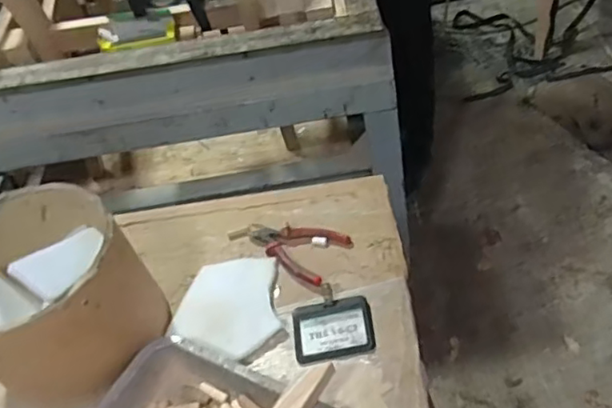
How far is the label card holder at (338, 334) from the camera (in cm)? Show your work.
Edges: (293, 337), (372, 322)
Physical span ≈ 10.7 cm
Span in the image = √((372 − 293)² + (337 − 322)²) = 80 px
Focal length ≈ 610 px
Distance from the camera = focal length × physical span / span in the image = 610 × 10.7 / 80 = 81.6 cm
